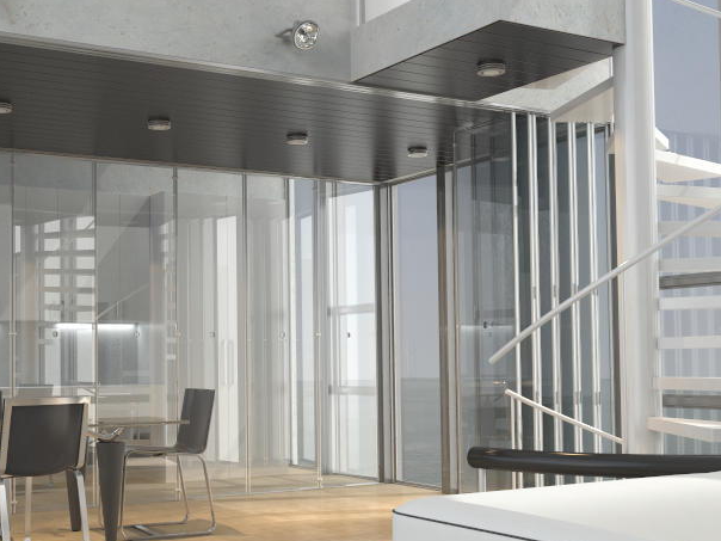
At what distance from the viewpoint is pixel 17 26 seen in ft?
16.6

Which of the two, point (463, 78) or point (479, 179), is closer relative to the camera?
point (463, 78)

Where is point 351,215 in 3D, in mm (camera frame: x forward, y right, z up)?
(9456, -84, 485)

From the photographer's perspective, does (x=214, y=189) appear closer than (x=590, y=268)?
No

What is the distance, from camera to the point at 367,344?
31.0 feet

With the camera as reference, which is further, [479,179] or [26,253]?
[26,253]

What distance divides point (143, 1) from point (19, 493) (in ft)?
12.9

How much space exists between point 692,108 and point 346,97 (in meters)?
2.26

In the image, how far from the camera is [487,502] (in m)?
2.98

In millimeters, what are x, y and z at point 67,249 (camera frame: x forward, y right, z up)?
(7940, -2235, 168)

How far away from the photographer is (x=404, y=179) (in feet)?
31.1

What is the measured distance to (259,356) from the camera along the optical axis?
29.0 feet

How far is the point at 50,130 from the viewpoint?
7139mm

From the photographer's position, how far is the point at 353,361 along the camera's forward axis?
9349mm

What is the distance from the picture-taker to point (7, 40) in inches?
200

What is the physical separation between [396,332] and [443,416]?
1062 millimetres

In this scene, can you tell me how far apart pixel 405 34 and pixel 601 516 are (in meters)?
3.32

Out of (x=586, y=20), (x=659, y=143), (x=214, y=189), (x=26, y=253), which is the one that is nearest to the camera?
(x=586, y=20)

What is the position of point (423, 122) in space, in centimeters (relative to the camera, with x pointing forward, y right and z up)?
(724, 41, 99)

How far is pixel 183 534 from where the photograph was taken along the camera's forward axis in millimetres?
6552

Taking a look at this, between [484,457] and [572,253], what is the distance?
8.65ft

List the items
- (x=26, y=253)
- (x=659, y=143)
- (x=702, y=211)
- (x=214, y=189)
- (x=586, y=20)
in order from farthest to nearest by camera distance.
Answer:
(x=214, y=189), (x=26, y=253), (x=702, y=211), (x=659, y=143), (x=586, y=20)

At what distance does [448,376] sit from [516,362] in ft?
6.53
